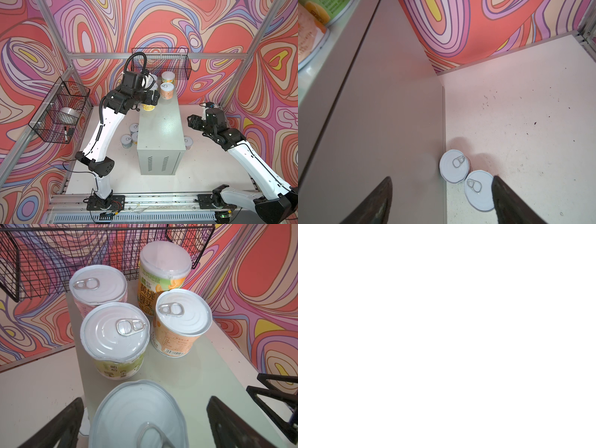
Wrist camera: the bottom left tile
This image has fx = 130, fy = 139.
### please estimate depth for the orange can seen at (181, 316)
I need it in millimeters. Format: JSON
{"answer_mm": 161}

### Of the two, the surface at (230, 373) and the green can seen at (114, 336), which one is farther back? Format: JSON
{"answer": "surface at (230, 373)"}

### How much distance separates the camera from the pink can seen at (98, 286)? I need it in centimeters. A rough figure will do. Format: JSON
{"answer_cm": 17}

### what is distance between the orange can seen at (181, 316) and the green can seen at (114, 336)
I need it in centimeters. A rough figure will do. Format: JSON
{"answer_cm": 9}

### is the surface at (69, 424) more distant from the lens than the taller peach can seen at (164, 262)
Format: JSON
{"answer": false}

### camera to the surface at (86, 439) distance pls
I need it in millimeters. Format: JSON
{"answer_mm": 399}

